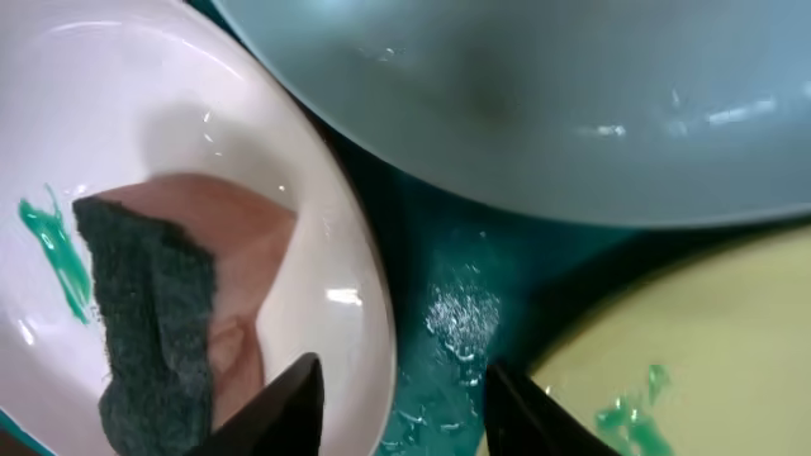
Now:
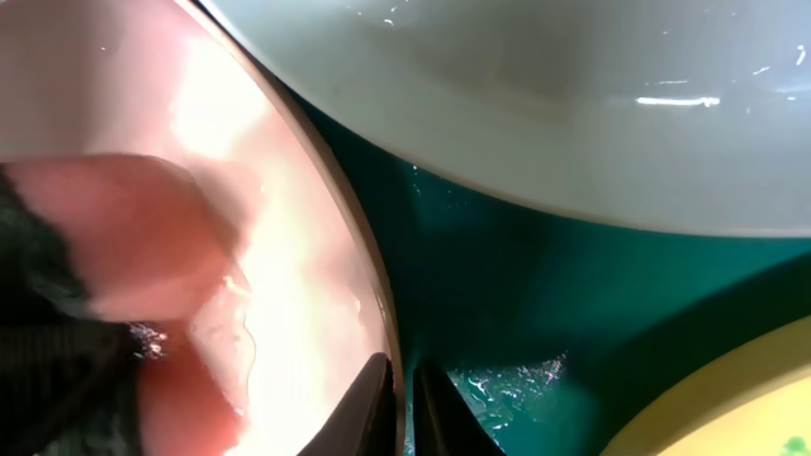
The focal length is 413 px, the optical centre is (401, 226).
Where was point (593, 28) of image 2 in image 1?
[534, 69]
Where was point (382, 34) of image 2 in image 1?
[375, 65]
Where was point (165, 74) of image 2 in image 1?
[193, 87]
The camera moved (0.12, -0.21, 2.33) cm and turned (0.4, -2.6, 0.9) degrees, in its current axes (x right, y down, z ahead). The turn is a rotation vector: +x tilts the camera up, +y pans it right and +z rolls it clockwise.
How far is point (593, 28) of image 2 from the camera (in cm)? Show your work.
In image 1: (534, 69)
Lens distortion: small
With the camera's turn undone = (534, 69) rotated by (-0.4, 2.6, -0.9) degrees = (552, 68)
Parallax in x = 552 - 593 = -41 px
Pixels from centre = 552 - 401 = 151 px
Depth = (focal length * move right - pixels from centre * move ahead) / parallax = (413 * 0.12 - 151 * 2.33) / (-41) = (49.56 - 351.83) / (-41) = -302.27 / (-41) = 7.4 cm
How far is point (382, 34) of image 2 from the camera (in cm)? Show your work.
In image 1: (375, 65)
Lens distortion: small
With the camera's turn undone = (375, 65) rotated by (-0.4, 2.6, -0.9) degrees = (391, 69)
Parallax in y = 69 - 34 = 35 px
Pixels from centre = 69 - 226 = -157 px
Depth = (focal length * move down - pixels from centre * move ahead) / parallax = (413 * (-0.21) - (-157) * 2.33) / 35 = (-86.73 - (-365.81)) / 35 = 279.08 / 35 = 8.0 cm
